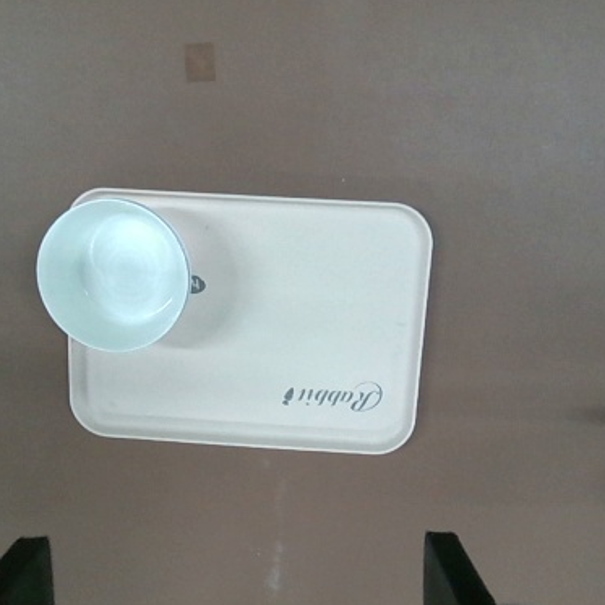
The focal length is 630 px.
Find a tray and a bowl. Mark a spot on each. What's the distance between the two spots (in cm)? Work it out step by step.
Tray: pixel (308, 318), depth ~ 54.4 cm
Bowl: pixel (114, 274), depth ~ 52.9 cm
Gap across the image ~ 16.9 cm
Depth gap = 54.4 - 52.9 = 1.5 cm
Straight-line distance = sqrt(gap across the image**2 + depth gap**2) = sqrt(16.9**2 + 1.5**2) = 17.0 cm
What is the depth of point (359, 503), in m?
0.58
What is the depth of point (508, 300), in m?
0.53
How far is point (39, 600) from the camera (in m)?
0.14
